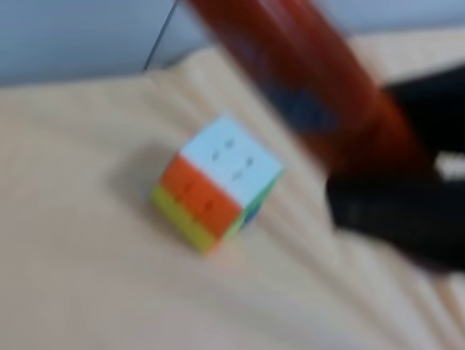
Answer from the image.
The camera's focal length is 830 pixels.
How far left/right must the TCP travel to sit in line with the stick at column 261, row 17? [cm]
3 centimetres to the right.
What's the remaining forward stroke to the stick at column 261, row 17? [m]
0.10 metres.
